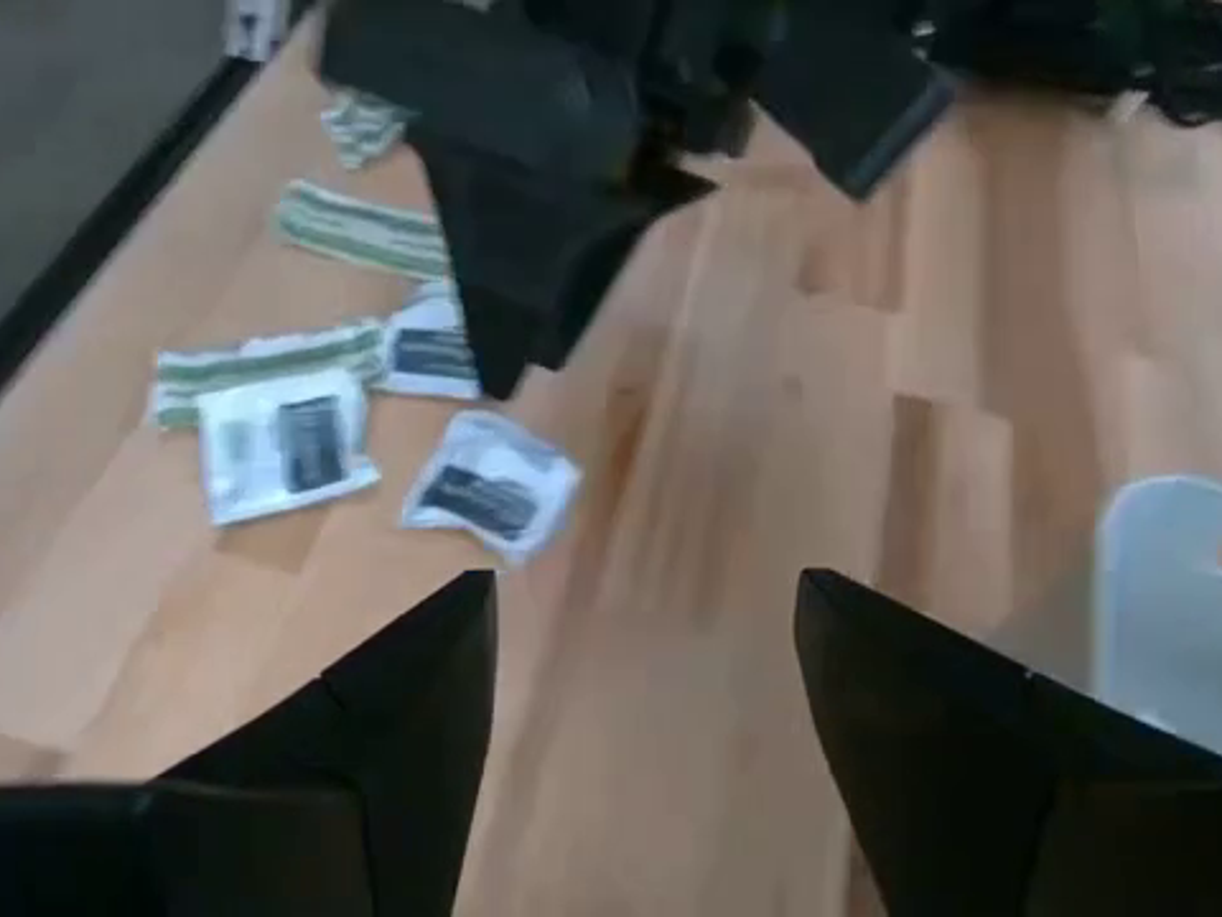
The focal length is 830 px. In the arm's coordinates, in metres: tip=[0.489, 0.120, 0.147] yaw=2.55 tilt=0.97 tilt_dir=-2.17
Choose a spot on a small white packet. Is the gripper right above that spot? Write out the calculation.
Small white packet: pixel (278, 424)
Spot straight below the gripper: (611, 829)
Error right in the picture ~ -0.115 m
Error up in the picture ~ 0.129 m
Picture right, in the arm's axes = (cos(yaw), sin(yaw)) = (cos(2.55), sin(2.55)) = (-0.830, 0.558)
Picture up, in the arm's axes = (-sin(yaw), cos(yaw)) = (-0.558, -0.830)
Move = error right * picture right + error up * picture up = -0.115 * (-0.830, 0.558) + 0.129 * (-0.558, -0.830) = (0.023, -0.171) m
Target = tip + move = (0.489, 0.120) + (0.023, -0.171) = (0.512, -0.051) m
Length of the move = sqrt(0.023**2 + (-0.171)**2) = 0.173 m
Lined up (within 0.02 m)? 0.173 >= 0.02, so no
